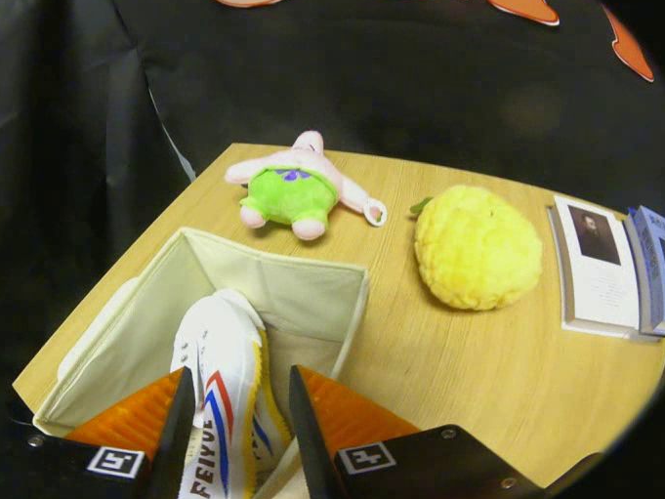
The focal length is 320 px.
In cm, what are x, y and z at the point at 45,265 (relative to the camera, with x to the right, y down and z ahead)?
(-79.7, 5.9, 63.8)

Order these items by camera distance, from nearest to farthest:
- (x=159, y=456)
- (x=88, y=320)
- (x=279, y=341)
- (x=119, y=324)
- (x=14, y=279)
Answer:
(x=159, y=456) → (x=119, y=324) → (x=279, y=341) → (x=88, y=320) → (x=14, y=279)

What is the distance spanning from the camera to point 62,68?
1.679 feet

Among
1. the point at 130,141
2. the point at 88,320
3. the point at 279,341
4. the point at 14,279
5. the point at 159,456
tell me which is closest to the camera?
the point at 159,456

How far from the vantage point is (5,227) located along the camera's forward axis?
0.495 metres

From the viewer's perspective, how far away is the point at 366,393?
0.337 m

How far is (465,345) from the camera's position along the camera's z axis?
1.173 ft

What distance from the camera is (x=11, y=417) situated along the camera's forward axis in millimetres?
476

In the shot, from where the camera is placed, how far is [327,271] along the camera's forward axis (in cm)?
25.0

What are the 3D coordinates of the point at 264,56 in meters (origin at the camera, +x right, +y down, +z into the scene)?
(-0.132, -0.555, 0.655)

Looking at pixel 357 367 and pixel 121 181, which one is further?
pixel 121 181

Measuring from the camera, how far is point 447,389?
0.324m

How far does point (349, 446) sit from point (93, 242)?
1035 mm

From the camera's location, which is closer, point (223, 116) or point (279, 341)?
point (279, 341)

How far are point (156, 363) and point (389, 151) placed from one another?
0.726 meters

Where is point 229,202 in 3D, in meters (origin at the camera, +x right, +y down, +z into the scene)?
(-0.200, -0.108, 0.605)

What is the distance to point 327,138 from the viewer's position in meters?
0.811

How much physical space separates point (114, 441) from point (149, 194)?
109.5 cm

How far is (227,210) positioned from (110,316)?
0.405 meters

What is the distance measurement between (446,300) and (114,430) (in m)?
0.350

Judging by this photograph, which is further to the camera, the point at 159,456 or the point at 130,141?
the point at 130,141

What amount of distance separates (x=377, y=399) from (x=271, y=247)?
313mm

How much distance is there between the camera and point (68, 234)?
704 mm
